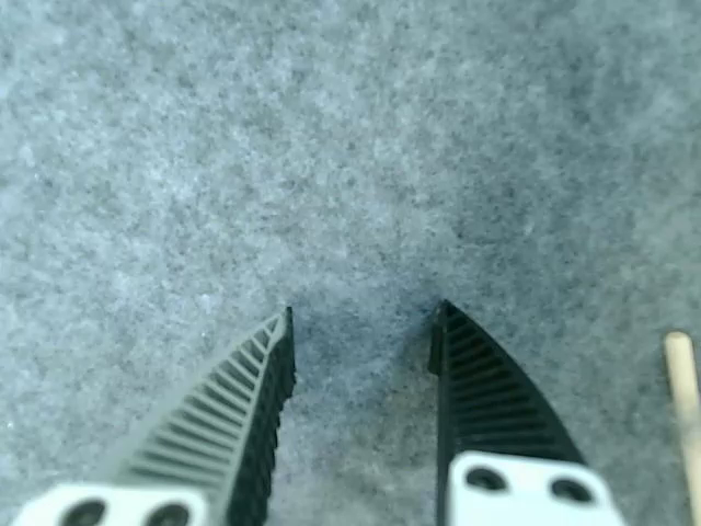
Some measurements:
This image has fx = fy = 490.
Question: Which is at less depth: pixel 26,426 or pixel 586,81? Answer in a sentence.
Answer: I'd say pixel 586,81.

Question: Is it more than 0.2 meters from the camera to pixel 260,179? True or false?
Answer: False.

Question: Which one is farther, camera-wise: pixel 491,467 or pixel 60,231? Answer in a sentence.
Answer: Pixel 60,231 sits farther back.

Question: Tell me the distance from the camera to pixel 25,469. Answer in a sentence.
Answer: Pixel 25,469 sits about 0.127 meters away.

Question: Give me the depth of pixel 543,307. Tell me briefly.
Answer: 0.118 meters, roughly.

Question: How long would a straight line from pixel 26,426 to pixel 260,179 be? Tell me briefly.
Answer: About 0.087 meters apart.

